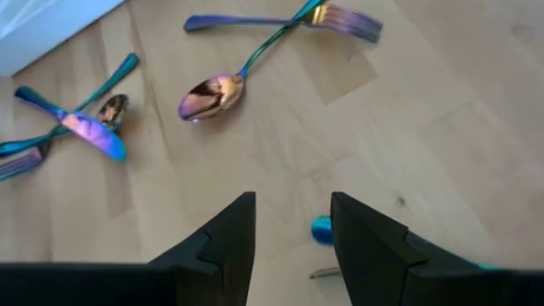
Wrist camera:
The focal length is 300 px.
1. Going by depth from the camera, is the spot at pixel (328, 53) the nearer one relative to the spot at pixel (211, 32)?
A: Yes
B: No
A
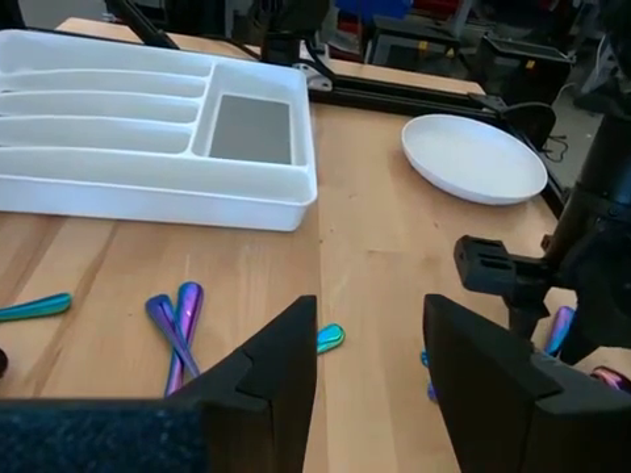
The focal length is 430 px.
2. Going by depth from the camera, is the spot at pixel (617, 330) the nearer one relative to the spot at pixel (182, 371)?
A: Yes
B: No
A
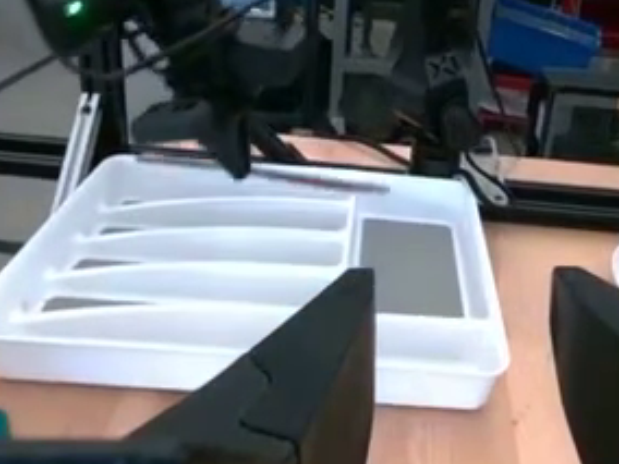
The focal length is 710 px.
3. Going by depth from the camera, is the spot at pixel (66, 96) the nearer one relative to the spot at pixel (127, 360)?
A: Yes
B: No
B
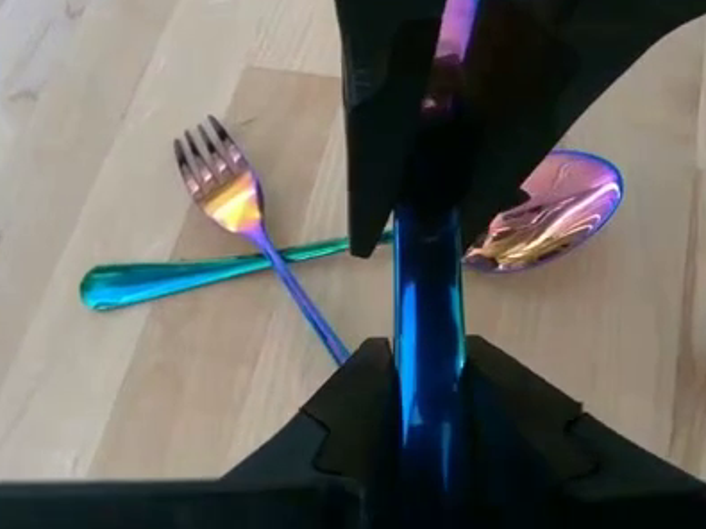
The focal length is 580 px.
4. Going by depth from the camera, is the spot at pixel (363, 25) the nearer one relative to the spot at pixel (122, 77)?
A: Yes
B: No
A
